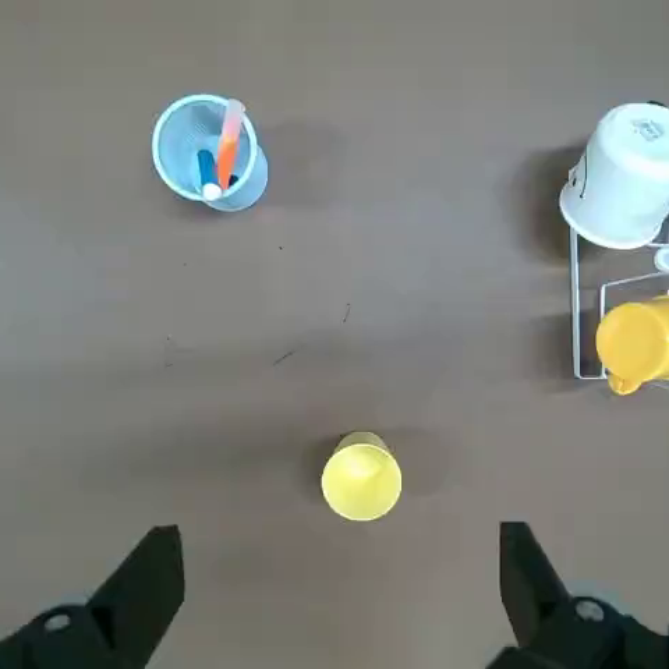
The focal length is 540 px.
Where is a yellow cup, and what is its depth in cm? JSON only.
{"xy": [360, 477], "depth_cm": 54.9}
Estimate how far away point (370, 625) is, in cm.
61.3
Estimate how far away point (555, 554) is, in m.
0.607
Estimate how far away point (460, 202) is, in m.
0.565
